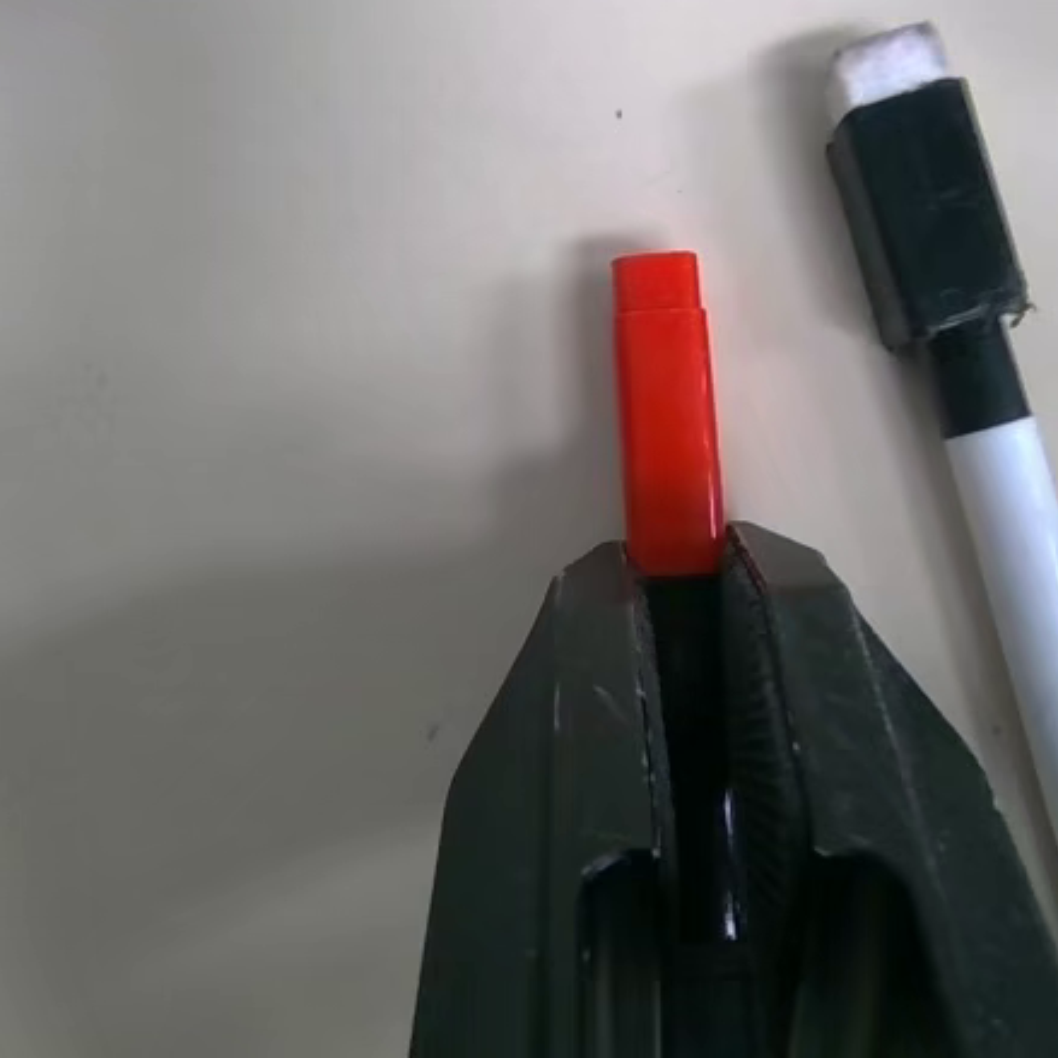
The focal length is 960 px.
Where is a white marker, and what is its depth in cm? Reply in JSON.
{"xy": [1042, 625], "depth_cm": 9.8}
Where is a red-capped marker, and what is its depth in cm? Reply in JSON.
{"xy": [666, 410], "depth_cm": 9.8}
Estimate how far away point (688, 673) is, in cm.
9.4
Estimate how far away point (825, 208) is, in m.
0.109
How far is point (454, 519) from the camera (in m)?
0.110
